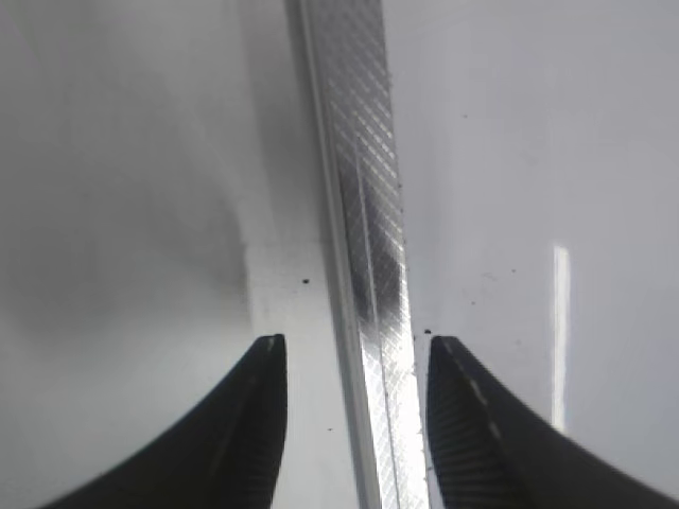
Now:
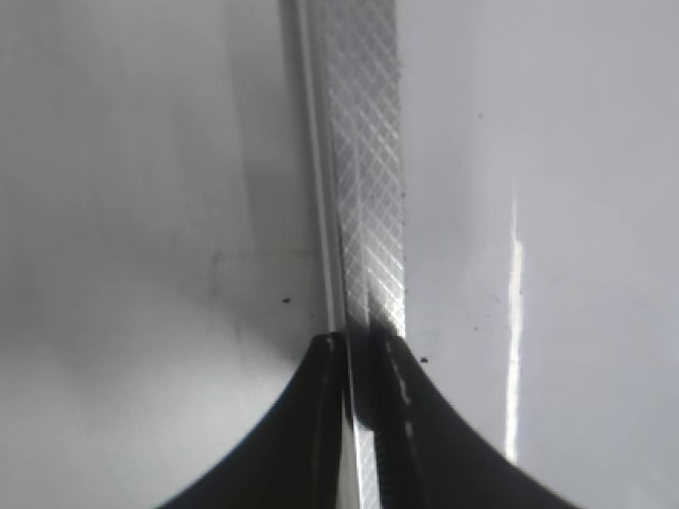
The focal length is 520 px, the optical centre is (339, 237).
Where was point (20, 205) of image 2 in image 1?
[88, 201]
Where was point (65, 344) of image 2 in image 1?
[123, 316]
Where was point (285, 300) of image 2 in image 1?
[305, 281]
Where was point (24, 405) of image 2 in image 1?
[90, 368]
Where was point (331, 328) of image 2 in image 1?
[342, 303]
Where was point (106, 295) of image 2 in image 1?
[156, 275]
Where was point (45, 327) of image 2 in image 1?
[107, 301]
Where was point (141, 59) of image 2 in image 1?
[182, 81]
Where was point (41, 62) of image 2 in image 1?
[104, 86]
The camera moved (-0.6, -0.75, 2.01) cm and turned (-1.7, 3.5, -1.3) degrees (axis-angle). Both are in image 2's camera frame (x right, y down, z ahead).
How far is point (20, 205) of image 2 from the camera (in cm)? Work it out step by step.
Same point in image 1: (88, 201)
Lens distortion: small
Corrected for the turn = (88, 201) rotated by (1.7, -3.5, 1.3) degrees = (48, 178)
Shift in x = 48 - 20 = 28 px
Pixels from centre = 48 - 339 = -291 px
Depth = (focal length * move right - pixels from centre * move ahead) / shift = (520 * (-0.6) - (-291) * 2.01) / 28 = (-312 - (-584.91)) / 28 = 272.91 / 28 = 9.7 cm
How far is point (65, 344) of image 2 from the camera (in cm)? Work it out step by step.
Same point in image 1: (123, 316)
Lens distortion: small
Corrected for the turn = (123, 316) rotated by (1.7, -3.5, 1.3) degrees = (84, 297)
Shift in y = 297 - 344 = -47 px
Pixels from centre = 297 - 237 = 60 px
Depth = (focal length * move down - pixels from centre * move ahead) / shift = (520 * (-0.75) - 60 * 2.01) / (-47) = (-390 - 120.6) / (-47) = -510.6 / (-47) = 10.9 cm
